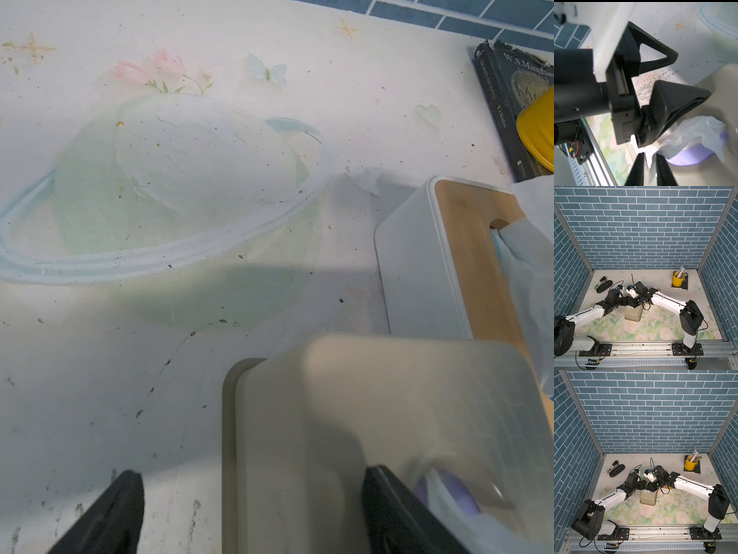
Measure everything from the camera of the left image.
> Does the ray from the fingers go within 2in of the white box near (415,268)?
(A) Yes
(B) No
B
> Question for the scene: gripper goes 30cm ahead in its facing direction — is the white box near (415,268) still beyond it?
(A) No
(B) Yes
A
